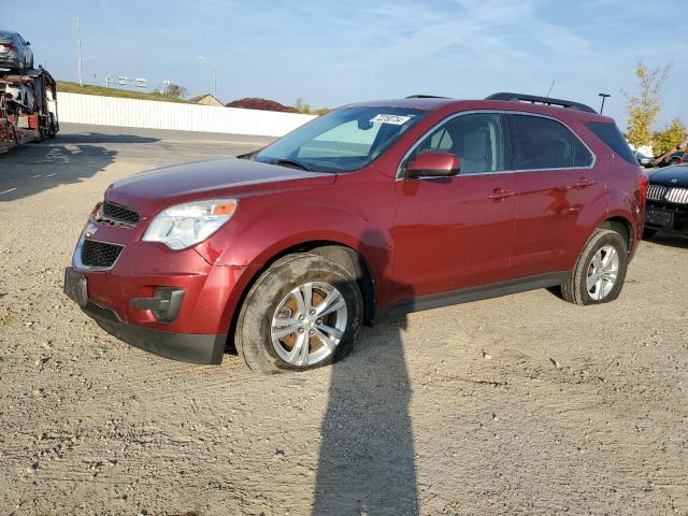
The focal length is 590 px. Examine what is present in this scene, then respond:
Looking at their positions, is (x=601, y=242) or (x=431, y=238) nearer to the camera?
(x=431, y=238)

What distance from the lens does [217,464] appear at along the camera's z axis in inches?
110

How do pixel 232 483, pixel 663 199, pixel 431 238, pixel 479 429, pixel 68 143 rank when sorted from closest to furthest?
pixel 232 483 < pixel 479 429 < pixel 431 238 < pixel 663 199 < pixel 68 143

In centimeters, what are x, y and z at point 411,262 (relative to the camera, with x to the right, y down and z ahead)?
(47, 3, 415)

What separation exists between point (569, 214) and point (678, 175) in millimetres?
4833

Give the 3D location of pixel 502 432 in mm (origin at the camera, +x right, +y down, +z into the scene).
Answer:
(867, 955, 3244)

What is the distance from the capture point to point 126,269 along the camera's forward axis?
133 inches

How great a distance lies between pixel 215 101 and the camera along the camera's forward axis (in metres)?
78.4

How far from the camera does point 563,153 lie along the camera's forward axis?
5.15 metres

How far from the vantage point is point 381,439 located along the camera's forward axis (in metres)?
3.10

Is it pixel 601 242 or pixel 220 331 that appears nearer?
pixel 220 331

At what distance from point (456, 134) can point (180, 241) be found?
2263 mm

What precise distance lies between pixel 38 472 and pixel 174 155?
18.0m

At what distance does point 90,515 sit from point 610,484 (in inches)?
91.5

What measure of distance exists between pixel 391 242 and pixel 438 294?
662 mm

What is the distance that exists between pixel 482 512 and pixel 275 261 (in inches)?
71.4

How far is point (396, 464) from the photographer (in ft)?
9.39

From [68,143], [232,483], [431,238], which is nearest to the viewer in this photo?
[232,483]

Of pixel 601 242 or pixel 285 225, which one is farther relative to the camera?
pixel 601 242

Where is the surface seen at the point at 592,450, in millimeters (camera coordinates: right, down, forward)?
(1314, 1019, 3133)

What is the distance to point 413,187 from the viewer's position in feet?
13.4

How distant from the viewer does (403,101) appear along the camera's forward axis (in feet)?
15.8

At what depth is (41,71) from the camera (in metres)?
20.1
